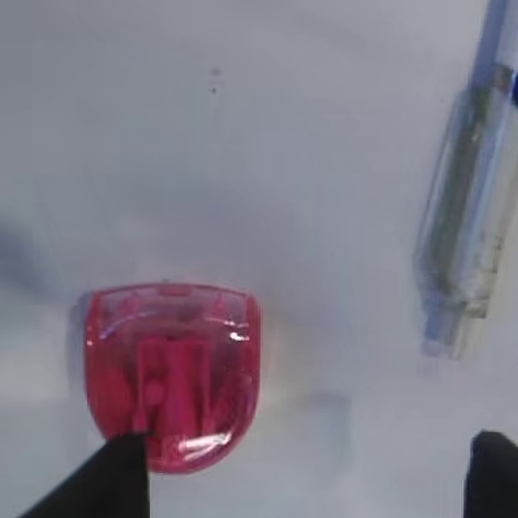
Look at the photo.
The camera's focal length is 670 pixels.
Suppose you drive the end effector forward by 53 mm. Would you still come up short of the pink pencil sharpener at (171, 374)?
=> no
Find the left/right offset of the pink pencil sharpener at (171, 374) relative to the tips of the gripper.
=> 2.9 cm to the left, more or less.
